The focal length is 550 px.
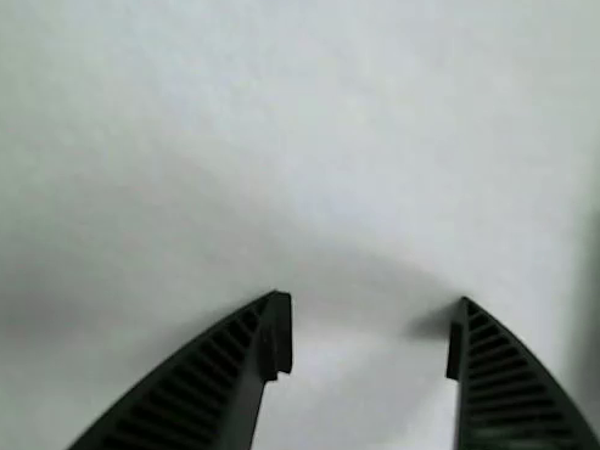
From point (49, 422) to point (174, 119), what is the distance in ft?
0.330

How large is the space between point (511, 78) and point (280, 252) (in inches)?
2.62

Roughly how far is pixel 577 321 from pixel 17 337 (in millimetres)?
149

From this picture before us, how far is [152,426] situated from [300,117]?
0.231ft

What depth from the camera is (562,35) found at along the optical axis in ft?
0.383

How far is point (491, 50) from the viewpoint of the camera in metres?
0.118

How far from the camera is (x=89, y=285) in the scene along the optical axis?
143 millimetres

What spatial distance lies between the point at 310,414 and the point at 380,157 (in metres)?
0.080

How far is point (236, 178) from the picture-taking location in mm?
130

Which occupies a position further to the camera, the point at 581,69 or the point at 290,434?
the point at 290,434

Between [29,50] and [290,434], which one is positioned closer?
[29,50]

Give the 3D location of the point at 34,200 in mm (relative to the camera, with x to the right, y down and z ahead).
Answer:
(-63, -6, 133)

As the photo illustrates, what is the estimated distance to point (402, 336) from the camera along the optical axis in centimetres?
14.9

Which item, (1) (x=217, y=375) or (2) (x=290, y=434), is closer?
(1) (x=217, y=375)

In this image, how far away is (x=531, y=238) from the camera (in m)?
0.137

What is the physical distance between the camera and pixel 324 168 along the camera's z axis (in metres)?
0.129

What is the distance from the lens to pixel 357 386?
0.157 meters

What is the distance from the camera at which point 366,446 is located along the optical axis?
166 mm

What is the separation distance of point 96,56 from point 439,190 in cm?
8.2

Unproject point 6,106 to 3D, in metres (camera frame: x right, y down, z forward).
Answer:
(-0.065, -0.026, 0.123)

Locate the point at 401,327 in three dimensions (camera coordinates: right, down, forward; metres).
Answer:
(0.027, 0.028, 0.148)
